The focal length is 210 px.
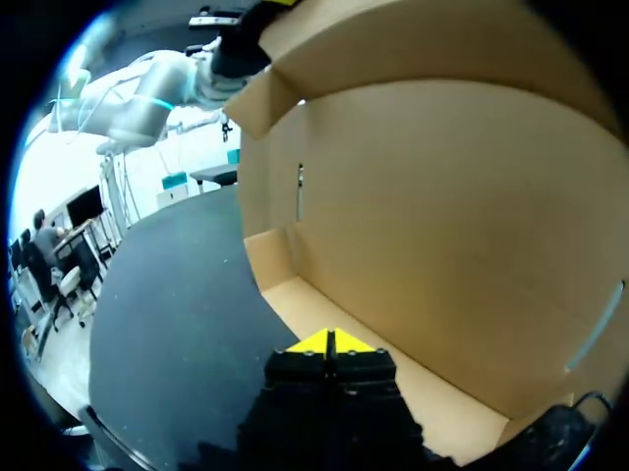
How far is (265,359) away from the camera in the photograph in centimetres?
10.3

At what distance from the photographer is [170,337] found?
0.106 meters

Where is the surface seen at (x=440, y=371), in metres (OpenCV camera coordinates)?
(0.062, 0.066, 0.087)

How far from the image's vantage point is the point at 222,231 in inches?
10.46

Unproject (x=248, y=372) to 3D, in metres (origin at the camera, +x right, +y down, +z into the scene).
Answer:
(-0.045, 0.067, 0.094)

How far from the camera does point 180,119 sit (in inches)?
51.34

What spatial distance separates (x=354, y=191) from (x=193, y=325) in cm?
14.2

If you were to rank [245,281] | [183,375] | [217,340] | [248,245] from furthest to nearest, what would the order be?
[245,281] → [248,245] → [217,340] → [183,375]

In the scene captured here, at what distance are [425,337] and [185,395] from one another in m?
0.136

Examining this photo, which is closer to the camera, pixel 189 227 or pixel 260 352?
pixel 260 352

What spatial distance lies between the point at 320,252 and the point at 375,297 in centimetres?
5.0

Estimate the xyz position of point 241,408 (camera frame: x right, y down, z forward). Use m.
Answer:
(-0.044, 0.079, 0.074)

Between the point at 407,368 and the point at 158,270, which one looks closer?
the point at 407,368

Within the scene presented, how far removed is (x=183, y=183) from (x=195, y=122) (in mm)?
839

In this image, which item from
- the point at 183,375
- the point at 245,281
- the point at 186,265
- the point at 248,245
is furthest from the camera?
the point at 186,265

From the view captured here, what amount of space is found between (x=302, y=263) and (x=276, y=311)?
43 millimetres

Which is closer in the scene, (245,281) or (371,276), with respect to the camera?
(371,276)

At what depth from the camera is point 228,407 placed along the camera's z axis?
7.3 cm

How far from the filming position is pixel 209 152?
2.105m

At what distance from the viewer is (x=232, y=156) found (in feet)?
5.940

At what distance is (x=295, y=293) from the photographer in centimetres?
15.5

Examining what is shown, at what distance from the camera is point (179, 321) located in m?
0.121

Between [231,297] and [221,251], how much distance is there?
87 mm
